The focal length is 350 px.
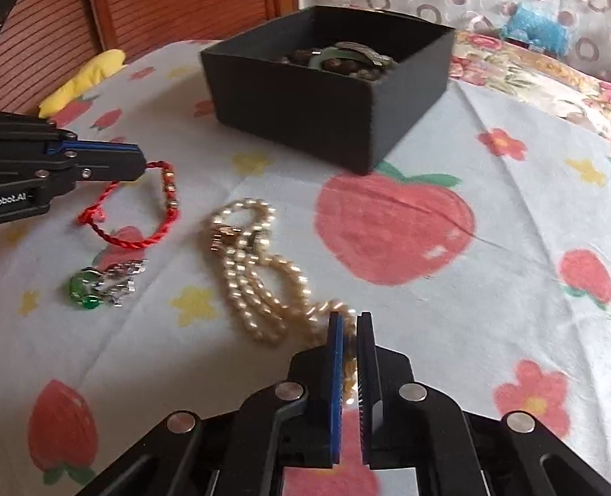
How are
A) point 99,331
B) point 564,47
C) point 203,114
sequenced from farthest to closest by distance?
point 564,47 > point 203,114 > point 99,331

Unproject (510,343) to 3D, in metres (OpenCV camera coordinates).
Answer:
(0.081, 0.039, 0.117)

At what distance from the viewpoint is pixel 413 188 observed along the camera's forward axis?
17.4 centimetres

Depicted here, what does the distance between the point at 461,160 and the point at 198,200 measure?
0.154 m

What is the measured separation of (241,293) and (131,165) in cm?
10.5

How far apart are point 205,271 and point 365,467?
4.19 inches

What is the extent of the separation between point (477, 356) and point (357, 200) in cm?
9.6

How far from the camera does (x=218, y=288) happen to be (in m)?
0.150

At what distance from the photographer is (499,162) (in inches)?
7.15

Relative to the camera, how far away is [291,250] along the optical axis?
0.518 ft

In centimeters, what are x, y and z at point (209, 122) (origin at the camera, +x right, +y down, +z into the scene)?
(-7.4, -9.2, 23.9)

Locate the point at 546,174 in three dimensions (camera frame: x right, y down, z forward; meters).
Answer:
(0.148, -0.046, 0.172)

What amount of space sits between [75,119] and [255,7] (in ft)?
3.582

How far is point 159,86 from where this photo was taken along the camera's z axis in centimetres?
30.2

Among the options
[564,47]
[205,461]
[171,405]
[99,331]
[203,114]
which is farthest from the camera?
[564,47]

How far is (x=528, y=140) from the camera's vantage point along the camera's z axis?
0.637 feet

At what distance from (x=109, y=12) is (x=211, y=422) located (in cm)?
100.1

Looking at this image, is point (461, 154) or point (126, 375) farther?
point (461, 154)

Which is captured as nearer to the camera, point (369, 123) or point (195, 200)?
point (369, 123)

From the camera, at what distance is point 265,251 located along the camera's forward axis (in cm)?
15.5

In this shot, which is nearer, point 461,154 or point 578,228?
point 578,228

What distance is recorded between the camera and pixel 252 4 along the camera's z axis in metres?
1.053

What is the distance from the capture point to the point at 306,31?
251 mm
